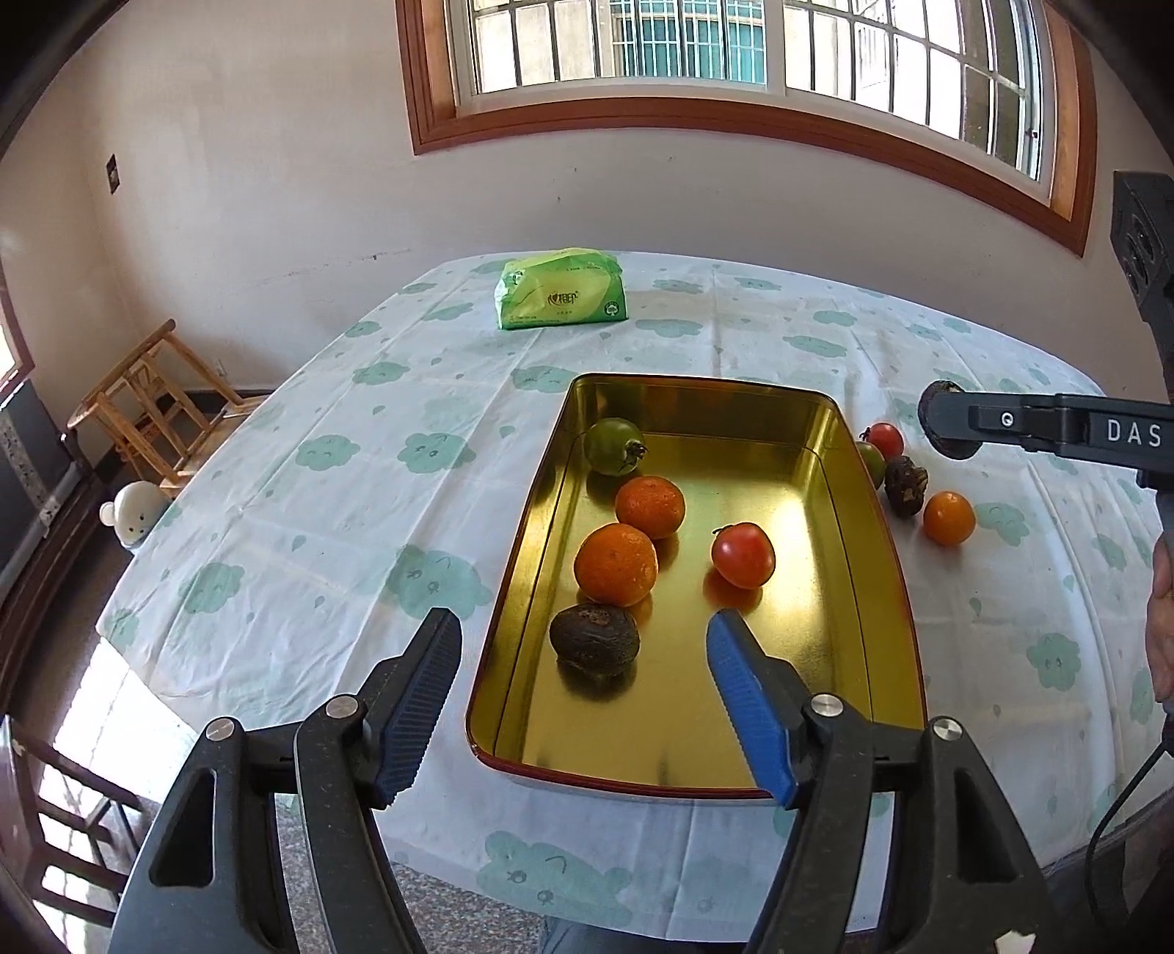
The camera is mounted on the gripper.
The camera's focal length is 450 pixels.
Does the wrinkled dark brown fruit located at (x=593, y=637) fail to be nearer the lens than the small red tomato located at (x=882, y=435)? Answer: No.
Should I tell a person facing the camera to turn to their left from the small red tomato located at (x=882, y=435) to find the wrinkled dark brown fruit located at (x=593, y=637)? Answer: No.
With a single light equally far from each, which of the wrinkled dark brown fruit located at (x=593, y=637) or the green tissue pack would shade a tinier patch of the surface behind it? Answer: The wrinkled dark brown fruit.
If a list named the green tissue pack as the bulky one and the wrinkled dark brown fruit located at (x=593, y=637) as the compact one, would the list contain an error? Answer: No.
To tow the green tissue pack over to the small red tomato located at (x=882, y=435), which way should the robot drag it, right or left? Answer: Right.
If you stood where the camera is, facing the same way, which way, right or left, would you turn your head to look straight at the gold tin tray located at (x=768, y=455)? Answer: Right.
